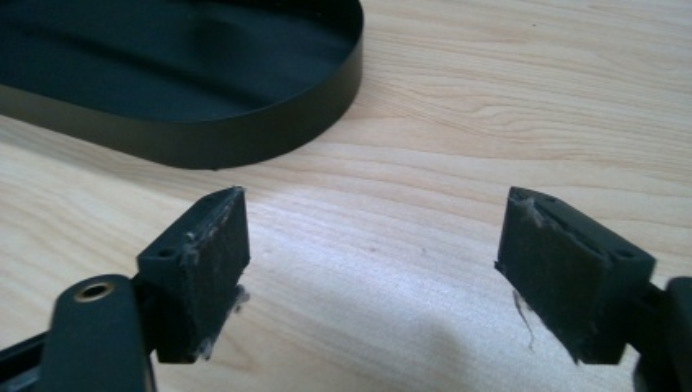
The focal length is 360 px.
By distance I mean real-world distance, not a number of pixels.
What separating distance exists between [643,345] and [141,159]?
19.3 cm

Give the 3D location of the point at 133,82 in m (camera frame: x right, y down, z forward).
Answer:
(-0.124, -0.066, 0.205)

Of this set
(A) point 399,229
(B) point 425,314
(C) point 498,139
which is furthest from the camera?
(C) point 498,139

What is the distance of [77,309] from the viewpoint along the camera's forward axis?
5.7 centimetres

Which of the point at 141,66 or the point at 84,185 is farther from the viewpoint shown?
the point at 141,66

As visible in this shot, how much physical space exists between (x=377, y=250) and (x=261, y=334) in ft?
0.172

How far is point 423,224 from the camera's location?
147mm

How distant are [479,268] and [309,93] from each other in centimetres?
10.0

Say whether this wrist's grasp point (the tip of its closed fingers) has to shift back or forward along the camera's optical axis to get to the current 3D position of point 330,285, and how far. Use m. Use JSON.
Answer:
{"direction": "forward", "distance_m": 0.021}

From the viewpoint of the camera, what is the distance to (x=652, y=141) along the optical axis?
172mm

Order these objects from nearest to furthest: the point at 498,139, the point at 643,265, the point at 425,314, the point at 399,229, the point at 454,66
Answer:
the point at 643,265 → the point at 425,314 → the point at 399,229 → the point at 498,139 → the point at 454,66

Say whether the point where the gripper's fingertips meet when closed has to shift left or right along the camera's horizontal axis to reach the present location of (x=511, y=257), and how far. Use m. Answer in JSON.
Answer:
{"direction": "right", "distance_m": 0.034}

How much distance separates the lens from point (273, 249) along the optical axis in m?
0.142

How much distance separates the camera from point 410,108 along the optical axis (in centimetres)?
19.0

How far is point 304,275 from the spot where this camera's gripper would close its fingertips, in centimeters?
4.1

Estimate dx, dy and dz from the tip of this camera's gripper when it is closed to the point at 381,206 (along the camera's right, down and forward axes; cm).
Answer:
(0.7, -0.2, 4.1)

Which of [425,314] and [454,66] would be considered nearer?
[425,314]

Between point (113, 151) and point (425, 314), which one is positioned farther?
point (113, 151)

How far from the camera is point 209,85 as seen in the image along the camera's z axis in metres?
0.202

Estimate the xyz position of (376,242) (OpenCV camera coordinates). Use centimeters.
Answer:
(1.2, 1.9, 14.3)

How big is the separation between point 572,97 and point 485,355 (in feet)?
0.498

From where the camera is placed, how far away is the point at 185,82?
0.670 feet

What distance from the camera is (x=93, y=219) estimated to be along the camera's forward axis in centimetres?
15.2

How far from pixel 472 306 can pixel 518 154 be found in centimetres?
8.2

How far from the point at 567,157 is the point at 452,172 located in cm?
5.6

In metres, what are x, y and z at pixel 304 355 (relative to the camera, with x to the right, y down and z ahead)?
(-0.014, 0.053, 0.119)

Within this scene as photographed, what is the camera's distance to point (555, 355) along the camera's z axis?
0.117 meters
